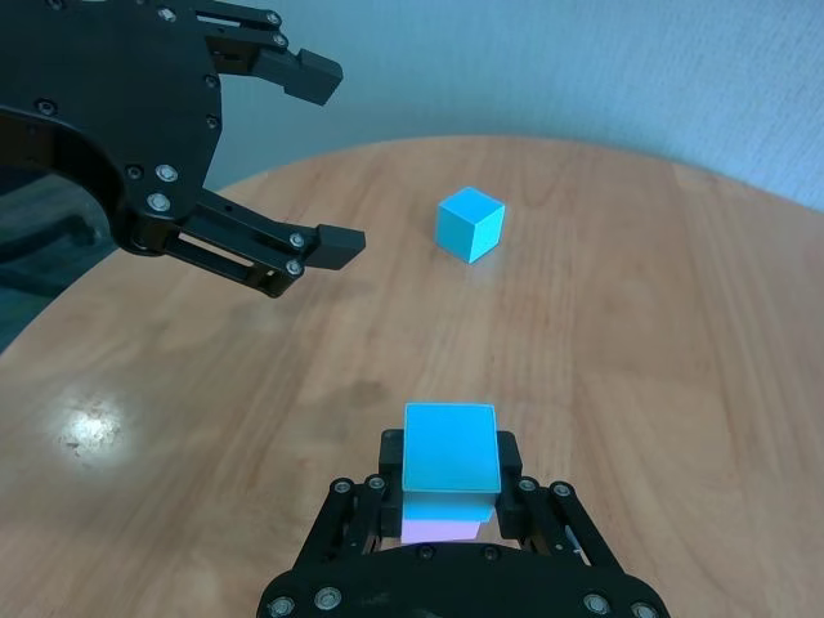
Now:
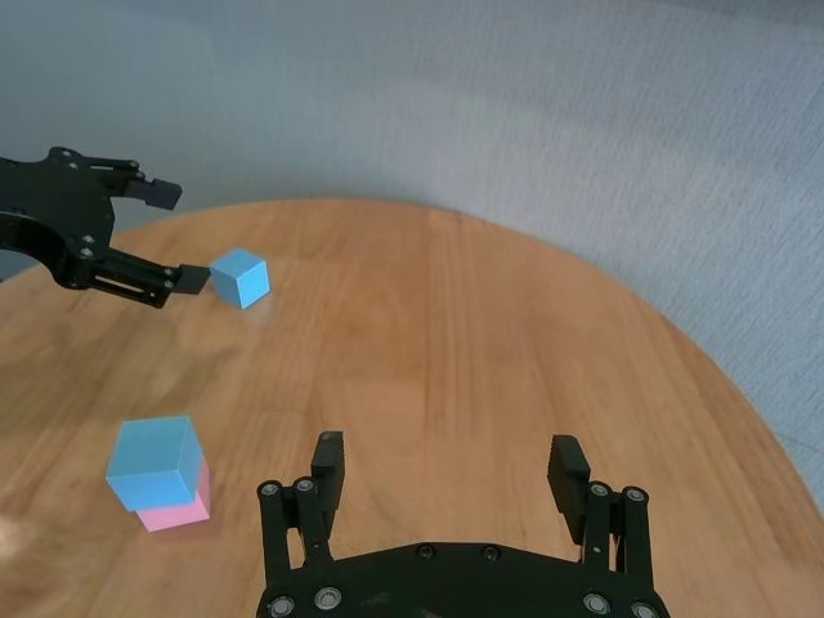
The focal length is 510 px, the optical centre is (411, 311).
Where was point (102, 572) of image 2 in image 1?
hidden
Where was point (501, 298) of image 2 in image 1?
[795, 287]
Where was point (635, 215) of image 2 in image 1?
out of view
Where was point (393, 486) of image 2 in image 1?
[711, 533]
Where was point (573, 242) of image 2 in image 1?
out of view
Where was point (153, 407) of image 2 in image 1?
[382, 374]
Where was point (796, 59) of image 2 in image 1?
out of view
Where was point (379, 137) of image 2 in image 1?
[618, 66]
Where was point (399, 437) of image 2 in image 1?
[704, 462]
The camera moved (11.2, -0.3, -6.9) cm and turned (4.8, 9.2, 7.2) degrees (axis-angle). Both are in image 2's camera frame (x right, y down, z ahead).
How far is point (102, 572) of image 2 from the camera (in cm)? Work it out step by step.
Same point in image 1: hidden, so can't triangulate
Estimated depth ≈ 24.3 cm
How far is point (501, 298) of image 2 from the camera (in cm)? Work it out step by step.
Same point in image 1: (795, 287)
Lens distortion: small
With the camera's turn undone = (795, 287) rotated by (-4.8, -9.2, -7.2) degrees = (676, 292)
Parallax in x = 676 − 501 = 175 px
Pixels from centre = 676 − 411 = 265 px
Depth = (focal length × move right − pixels from centre × move ahead) / parallax = (510 × 11.2 − 265 × (-6.9)) / 175 = (5712 − (-1828.5)) / 175 = 7540.5 / 175 = 43.1 cm
